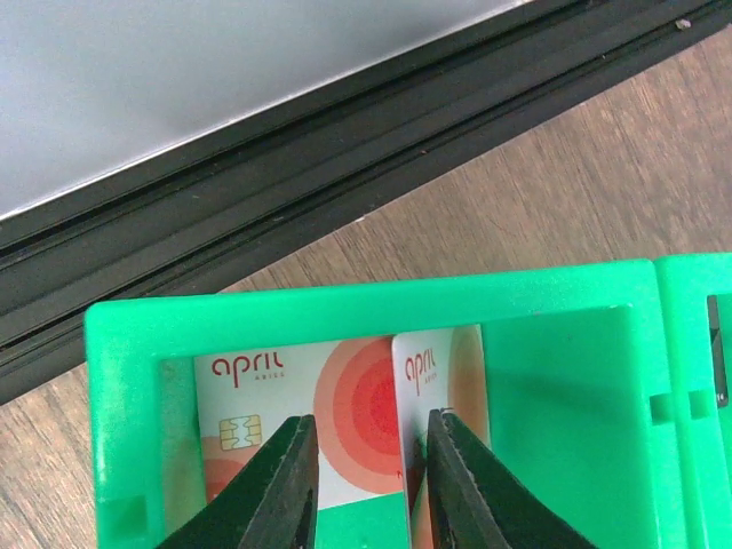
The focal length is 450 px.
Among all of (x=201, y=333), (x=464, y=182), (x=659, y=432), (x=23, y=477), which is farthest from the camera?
(x=464, y=182)

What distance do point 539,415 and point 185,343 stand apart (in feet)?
0.350

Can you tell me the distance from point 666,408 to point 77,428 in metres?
0.164

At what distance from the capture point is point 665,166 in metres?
0.212

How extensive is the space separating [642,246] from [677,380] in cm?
12.2

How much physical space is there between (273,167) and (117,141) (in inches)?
2.49

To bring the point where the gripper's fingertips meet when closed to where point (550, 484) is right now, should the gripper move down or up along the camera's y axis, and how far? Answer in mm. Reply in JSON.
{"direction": "down", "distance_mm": 27}

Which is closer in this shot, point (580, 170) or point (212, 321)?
point (212, 321)

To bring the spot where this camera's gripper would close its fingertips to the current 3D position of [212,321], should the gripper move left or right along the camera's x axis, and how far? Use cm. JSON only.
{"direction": "left", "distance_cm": 2.8}

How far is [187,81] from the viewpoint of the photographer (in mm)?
179

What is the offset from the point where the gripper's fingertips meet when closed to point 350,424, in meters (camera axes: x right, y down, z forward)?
(-0.007, 0.009, 0.040)

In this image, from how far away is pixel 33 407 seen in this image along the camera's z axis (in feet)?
0.445

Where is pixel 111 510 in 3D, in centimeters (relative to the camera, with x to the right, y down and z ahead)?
(-4.1, 3.7, 7.1)

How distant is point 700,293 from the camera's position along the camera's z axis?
106mm

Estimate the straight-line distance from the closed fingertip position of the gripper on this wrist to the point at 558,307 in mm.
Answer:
49

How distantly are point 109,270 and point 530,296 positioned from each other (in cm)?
14.7

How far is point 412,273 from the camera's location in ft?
0.567

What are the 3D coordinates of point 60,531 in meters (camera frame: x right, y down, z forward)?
(-0.095, 0.077, 0.135)

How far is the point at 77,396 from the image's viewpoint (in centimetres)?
13.9

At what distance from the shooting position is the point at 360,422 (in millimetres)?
136

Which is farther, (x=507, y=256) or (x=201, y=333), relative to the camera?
(x=507, y=256)

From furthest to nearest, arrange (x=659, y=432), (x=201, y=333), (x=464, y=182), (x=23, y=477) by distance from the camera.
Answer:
(x=464, y=182) > (x=23, y=477) > (x=659, y=432) > (x=201, y=333)

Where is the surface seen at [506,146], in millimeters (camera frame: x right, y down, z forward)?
(57, -55, 188)

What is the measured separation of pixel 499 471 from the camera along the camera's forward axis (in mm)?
66

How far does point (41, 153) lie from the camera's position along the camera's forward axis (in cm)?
16.7

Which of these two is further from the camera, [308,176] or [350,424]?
[308,176]

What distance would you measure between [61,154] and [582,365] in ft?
0.642
